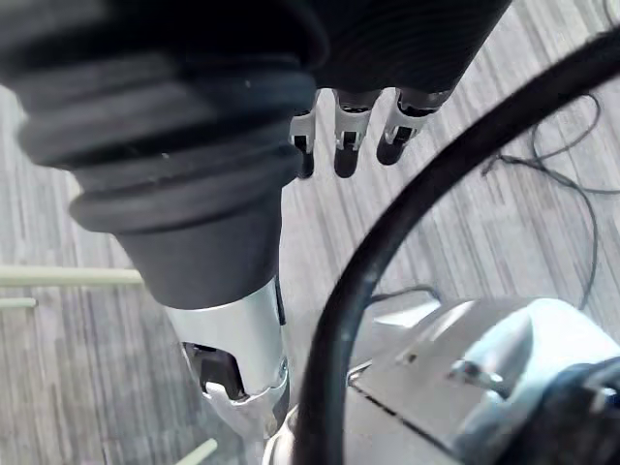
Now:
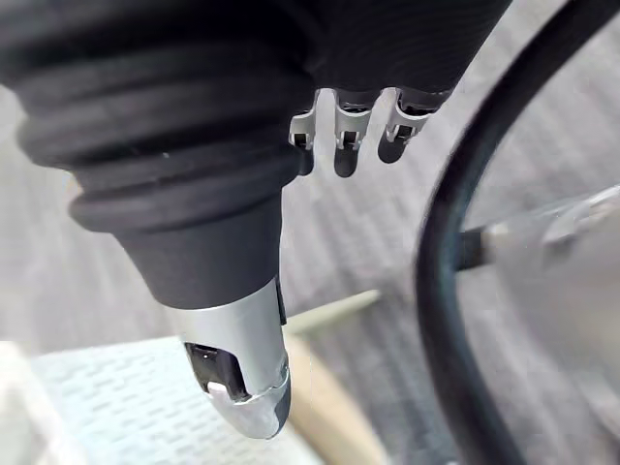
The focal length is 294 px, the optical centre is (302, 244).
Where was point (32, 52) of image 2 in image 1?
on the gripper
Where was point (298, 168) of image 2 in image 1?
on the gripper
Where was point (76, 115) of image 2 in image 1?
on the gripper
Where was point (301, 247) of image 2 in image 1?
hidden
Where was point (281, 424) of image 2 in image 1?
on the gripper
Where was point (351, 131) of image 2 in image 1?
on the gripper
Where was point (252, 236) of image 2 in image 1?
on the gripper
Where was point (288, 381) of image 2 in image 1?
on the gripper
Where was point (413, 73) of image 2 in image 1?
on the gripper
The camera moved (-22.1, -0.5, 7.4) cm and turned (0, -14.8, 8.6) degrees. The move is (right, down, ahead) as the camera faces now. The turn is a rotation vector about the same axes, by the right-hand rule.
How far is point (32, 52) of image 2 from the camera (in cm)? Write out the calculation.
In image 1: it moves with the camera, so can't triangulate
Depth by eye ≈ 3.9 cm
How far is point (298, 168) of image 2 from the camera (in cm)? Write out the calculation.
In image 1: it moves with the camera, so can't triangulate
Depth by eye ≈ 6.7 cm
